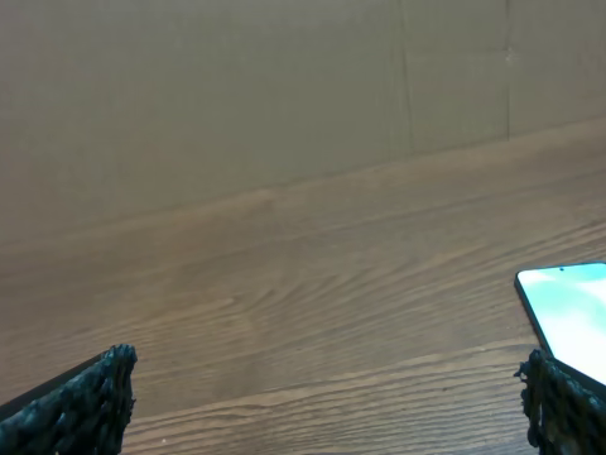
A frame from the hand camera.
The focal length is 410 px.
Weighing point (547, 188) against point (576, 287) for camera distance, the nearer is point (576, 287).
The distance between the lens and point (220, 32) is 0.533m.
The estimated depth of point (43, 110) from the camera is 0.576m.
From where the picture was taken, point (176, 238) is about 0.555m away.
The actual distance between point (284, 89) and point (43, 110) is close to 0.325m.
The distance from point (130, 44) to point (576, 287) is 0.567m.
